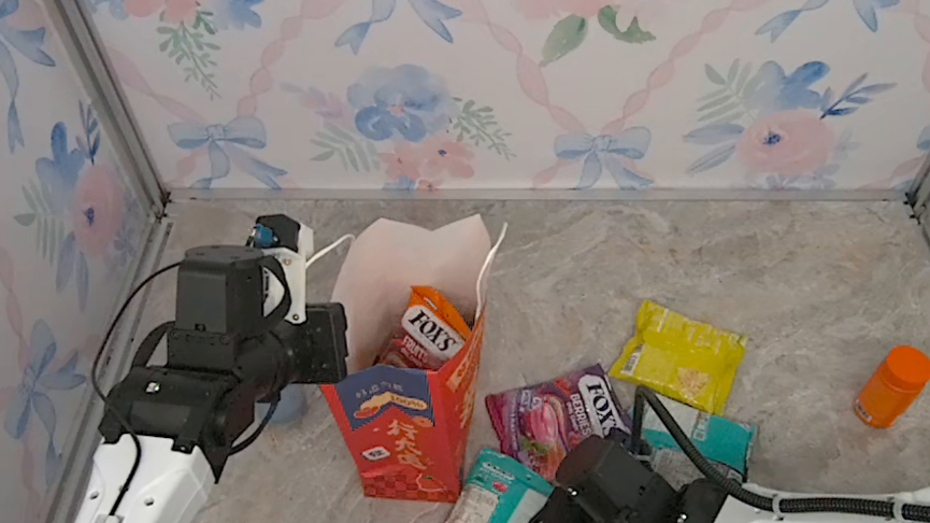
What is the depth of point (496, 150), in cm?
121.1
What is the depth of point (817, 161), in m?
1.227
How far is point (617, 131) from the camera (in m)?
1.184
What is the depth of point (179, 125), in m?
1.170
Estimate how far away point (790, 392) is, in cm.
101.7
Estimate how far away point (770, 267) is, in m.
1.153
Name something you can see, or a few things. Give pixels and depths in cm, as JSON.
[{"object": "orange plastic bottle", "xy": [901, 375], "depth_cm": 91.5}, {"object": "yellow chips snack bag", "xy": [670, 355], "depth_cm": 100.9}]
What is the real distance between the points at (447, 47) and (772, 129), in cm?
49.5
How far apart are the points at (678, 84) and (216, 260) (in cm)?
75.4
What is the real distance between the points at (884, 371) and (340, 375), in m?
0.622
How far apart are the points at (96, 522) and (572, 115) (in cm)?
86.3
